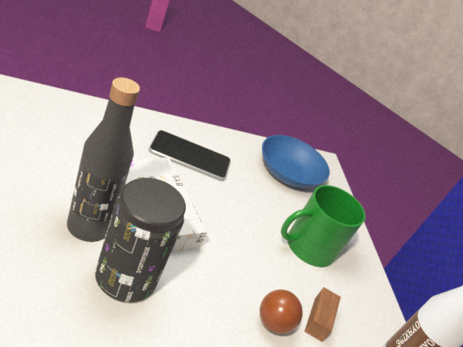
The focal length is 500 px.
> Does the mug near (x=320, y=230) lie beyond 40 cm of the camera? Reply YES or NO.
YES.
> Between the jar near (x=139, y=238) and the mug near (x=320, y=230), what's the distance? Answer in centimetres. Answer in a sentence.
The distance from the jar near (x=139, y=238) to the mug near (x=320, y=230) is 30.9 cm.
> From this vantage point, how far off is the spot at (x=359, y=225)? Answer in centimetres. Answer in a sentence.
The distance between the lens and the spot at (x=359, y=225) is 73.8 cm.
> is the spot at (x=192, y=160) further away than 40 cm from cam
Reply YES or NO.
YES.
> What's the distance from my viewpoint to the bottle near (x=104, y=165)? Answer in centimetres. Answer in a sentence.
The range from the camera to the bottle near (x=104, y=165) is 58.0 cm.
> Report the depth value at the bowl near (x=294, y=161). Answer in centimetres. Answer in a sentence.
The camera is separated from the bowl near (x=294, y=161) by 97.7 cm.
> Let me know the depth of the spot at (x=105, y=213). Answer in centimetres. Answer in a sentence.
Measured from the camera, the spot at (x=105, y=213) is 63.6 cm away.
